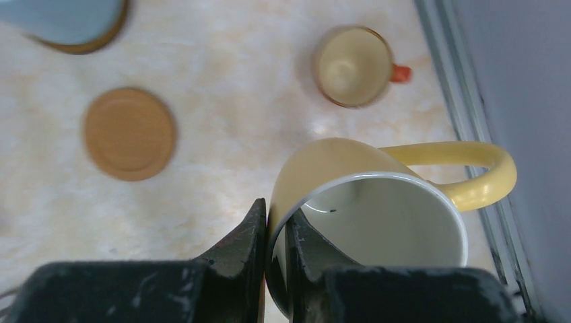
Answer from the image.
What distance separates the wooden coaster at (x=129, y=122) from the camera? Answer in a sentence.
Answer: The estimated depth of the wooden coaster at (x=129, y=122) from the camera is 28.5 centimeters.
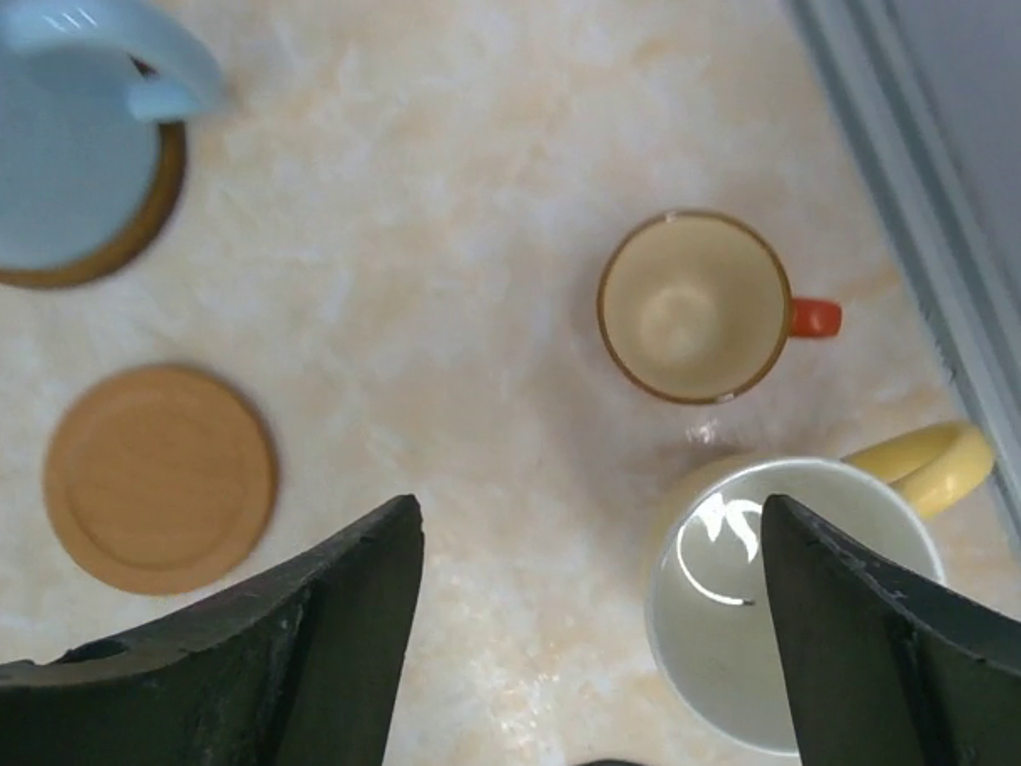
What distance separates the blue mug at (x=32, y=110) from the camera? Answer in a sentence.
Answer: The estimated depth of the blue mug at (x=32, y=110) from the camera is 22.3 centimeters.
